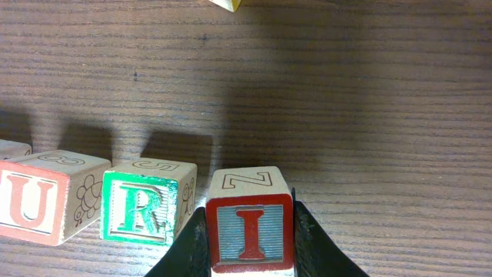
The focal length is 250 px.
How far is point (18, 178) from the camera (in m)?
0.096
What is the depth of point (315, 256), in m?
0.061
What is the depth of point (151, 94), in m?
0.121
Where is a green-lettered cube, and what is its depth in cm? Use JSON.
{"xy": [149, 185], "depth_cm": 9.4}
